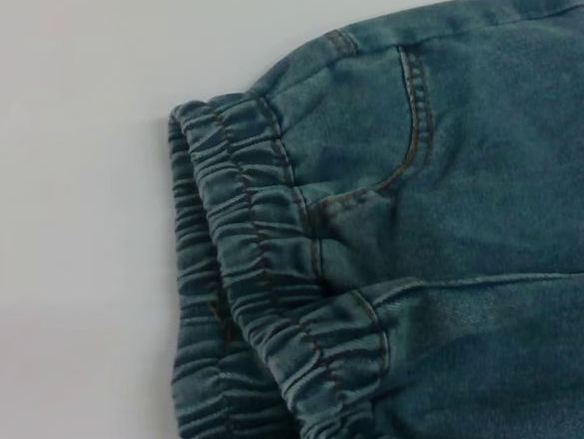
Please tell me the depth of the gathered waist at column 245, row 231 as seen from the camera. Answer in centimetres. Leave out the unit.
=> 24.8
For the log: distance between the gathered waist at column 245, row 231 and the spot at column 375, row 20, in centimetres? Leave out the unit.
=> 13.2
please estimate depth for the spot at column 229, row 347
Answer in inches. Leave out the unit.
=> 9.4
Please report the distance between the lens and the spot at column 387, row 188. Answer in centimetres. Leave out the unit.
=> 26.9
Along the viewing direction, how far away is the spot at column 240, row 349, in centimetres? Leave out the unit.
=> 23.8
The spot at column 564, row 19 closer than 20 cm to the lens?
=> No.
